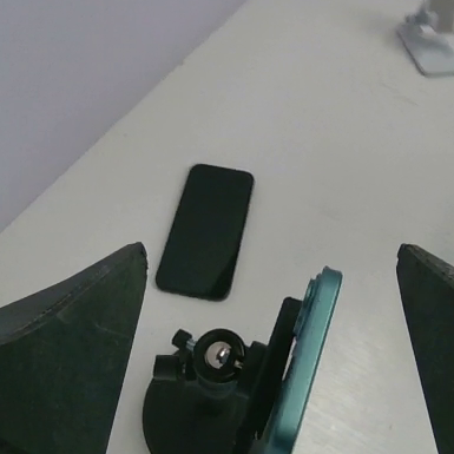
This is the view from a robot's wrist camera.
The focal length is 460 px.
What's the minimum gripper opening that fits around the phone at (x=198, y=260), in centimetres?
7
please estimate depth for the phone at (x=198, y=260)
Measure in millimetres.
438
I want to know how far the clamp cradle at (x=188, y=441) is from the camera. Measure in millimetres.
343
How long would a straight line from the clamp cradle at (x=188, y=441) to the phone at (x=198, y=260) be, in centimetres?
16
